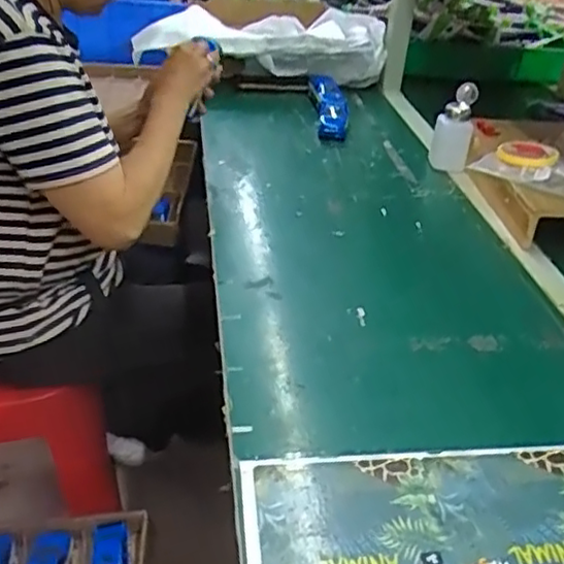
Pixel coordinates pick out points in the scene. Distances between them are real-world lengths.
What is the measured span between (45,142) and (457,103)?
62.8cm

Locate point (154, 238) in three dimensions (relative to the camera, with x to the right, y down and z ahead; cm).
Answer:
(-25.4, -8.6, 132.3)

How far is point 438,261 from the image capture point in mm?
860

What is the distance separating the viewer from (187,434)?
1264mm

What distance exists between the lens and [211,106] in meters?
1.28

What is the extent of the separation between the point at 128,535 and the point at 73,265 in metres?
0.39

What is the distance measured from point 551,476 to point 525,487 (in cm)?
2.9

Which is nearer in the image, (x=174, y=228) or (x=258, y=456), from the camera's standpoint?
(x=258, y=456)

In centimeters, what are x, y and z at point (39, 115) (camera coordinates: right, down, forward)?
(-27.4, -18.8, 75.2)

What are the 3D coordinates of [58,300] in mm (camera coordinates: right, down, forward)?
(-312, 26, 928)

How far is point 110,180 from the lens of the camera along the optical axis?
797mm

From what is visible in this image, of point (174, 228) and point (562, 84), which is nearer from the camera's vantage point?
point (174, 228)

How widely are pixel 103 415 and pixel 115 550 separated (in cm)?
27.1

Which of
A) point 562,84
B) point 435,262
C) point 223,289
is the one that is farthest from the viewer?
point 562,84

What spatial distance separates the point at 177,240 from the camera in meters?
1.36

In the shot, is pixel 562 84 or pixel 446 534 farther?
pixel 562 84

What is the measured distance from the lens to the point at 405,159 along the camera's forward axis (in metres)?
1.14

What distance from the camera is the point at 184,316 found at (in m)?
1.10

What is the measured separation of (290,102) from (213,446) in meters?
0.70

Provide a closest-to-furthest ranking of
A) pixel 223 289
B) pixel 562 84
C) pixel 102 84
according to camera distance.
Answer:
pixel 223 289 → pixel 562 84 → pixel 102 84

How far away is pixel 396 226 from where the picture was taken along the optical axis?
93.2cm

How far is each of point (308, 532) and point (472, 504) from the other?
0.14 m

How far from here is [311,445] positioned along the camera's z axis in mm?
588
